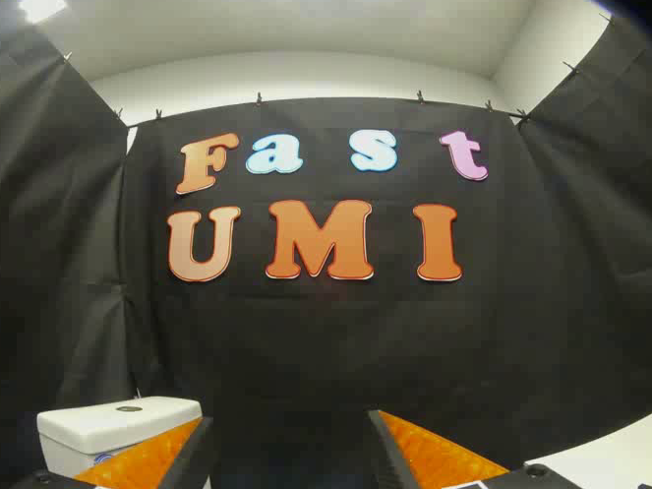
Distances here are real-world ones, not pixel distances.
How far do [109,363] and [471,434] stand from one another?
1.446 metres

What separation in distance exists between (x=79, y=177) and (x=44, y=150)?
0.796 feet

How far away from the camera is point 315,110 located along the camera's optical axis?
1.495m

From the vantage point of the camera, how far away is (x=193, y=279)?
46.66 inches

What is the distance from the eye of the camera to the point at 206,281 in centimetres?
118.1

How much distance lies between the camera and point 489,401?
92.9cm

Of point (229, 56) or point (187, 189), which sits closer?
point (187, 189)

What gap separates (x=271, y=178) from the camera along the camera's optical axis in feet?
4.393

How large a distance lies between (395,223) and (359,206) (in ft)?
0.529

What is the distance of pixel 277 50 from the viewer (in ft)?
6.383

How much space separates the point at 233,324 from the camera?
43.73 inches

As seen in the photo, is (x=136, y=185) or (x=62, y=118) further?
(x=136, y=185)

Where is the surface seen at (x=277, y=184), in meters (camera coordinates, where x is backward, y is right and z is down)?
(-1.324, -0.196, -0.293)

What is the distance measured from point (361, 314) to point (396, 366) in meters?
0.246

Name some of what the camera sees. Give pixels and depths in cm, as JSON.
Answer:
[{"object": "white tank", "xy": [117, 425], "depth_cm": 32.8}]

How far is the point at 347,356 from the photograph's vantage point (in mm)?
1046

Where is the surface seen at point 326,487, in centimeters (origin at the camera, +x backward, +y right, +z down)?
(-84.9, 2.8, 99.9)

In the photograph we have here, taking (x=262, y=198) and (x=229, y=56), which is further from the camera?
(x=229, y=56)
